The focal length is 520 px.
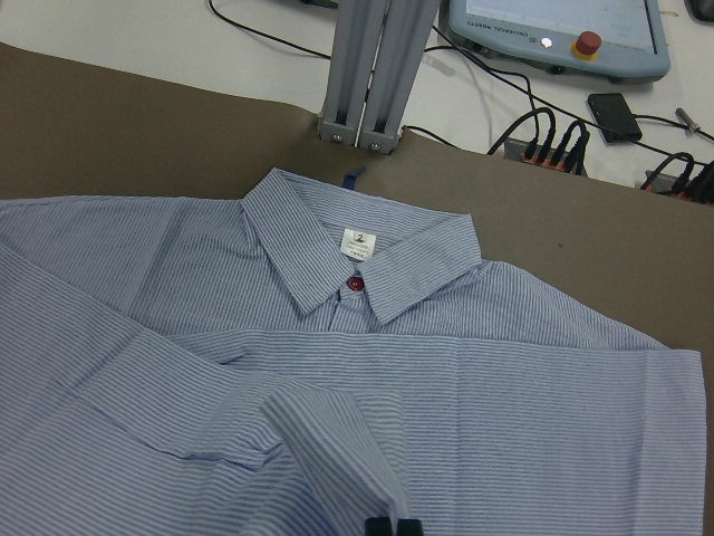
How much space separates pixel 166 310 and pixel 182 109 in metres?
0.18

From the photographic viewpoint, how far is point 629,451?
0.36m

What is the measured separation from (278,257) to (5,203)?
20.2 cm

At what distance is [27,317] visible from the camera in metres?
0.34

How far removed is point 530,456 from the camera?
1.162 feet

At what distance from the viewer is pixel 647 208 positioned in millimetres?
467

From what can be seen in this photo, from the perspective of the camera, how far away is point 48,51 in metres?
0.58

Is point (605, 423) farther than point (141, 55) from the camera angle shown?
No

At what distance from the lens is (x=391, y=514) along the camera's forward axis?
0.592 ft

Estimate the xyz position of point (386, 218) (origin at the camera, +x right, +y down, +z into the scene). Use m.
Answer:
(0.023, -0.042, 0.417)

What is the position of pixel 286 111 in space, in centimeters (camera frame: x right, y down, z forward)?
(-6.2, -13.8, 44.9)

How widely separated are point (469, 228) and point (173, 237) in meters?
0.23

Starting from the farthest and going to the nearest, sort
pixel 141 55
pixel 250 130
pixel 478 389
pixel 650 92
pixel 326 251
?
pixel 650 92 → pixel 141 55 → pixel 250 130 → pixel 326 251 → pixel 478 389

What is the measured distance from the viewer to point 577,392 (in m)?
0.38

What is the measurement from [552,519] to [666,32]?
2.434 feet

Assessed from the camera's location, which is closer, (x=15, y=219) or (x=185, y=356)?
(x=185, y=356)

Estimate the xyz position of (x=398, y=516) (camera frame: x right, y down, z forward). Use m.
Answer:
(0.014, 0.083, 0.176)

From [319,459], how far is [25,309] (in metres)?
0.26

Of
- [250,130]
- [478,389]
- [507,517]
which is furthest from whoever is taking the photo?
[250,130]

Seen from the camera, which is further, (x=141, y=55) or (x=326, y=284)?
(x=141, y=55)

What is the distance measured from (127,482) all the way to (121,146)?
0.26m

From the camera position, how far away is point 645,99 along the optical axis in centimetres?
68.8

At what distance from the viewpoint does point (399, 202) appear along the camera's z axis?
1.402 ft
